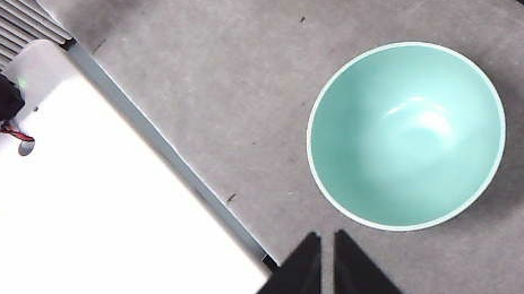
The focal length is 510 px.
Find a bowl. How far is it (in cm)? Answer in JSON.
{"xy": [407, 127], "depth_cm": 36.4}
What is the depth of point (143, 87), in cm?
45.8
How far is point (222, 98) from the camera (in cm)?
42.5
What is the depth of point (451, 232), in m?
0.331
